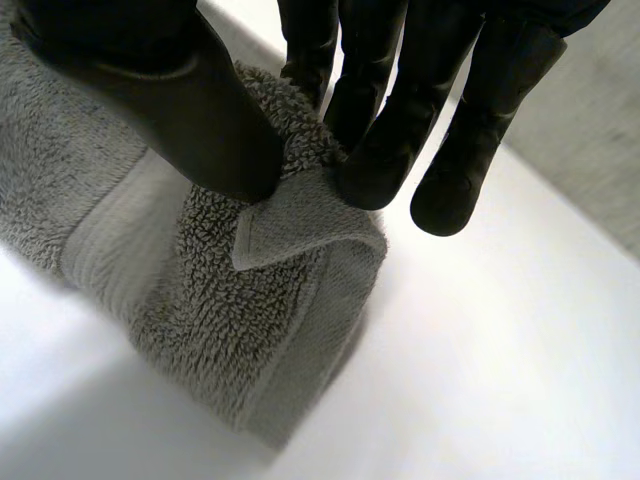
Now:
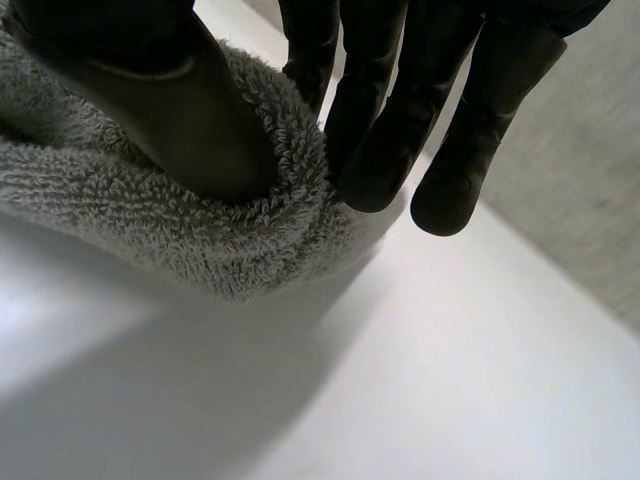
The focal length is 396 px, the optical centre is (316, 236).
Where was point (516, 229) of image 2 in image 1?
[530, 165]
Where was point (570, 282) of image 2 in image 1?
[579, 215]
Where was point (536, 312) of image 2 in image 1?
[527, 231]
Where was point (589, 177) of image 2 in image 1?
[605, 111]
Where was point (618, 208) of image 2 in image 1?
[632, 142]
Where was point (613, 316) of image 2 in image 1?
[620, 248]
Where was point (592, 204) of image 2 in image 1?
[606, 138]
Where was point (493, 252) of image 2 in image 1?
[496, 181]
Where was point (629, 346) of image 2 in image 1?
[626, 272]
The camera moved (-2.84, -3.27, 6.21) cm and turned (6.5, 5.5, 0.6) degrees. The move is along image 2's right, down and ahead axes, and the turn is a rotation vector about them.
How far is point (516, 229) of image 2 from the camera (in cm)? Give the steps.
In image 1: (530, 165)
Lens distortion: small
Without the rotation = (530, 165) rotated by (-6.5, -5.5, -0.6) degrees = (480, 211)
Shift in x = 480 − 516 = -36 px
Pixels from centre = 480 − 316 = 164 px
Depth = (focal length × move right − pixels from centre × move ahead) / shift = (396 × (-2.84) − 164 × 6.21) / (-36) = (-1124.64 − 1018.44) / (-36) = -2143.08 / (-36) = 59.5 cm
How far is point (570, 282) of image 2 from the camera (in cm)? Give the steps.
In image 1: (579, 215)
Lens distortion: small
Without the rotation = (579, 215) rotated by (-6.5, -5.5, -0.6) degrees = (527, 258)
Shift in x = 527 − 570 = -43 px
Pixels from centre = 527 − 316 = 211 px
Depth = (focal length × move right − pixels from centre × move ahead) / shift = (396 × (-2.84) − 211 × 6.21) / (-43) = (-1124.64 − 1310.31) / (-43) = -2434.95 / (-43) = 56.6 cm
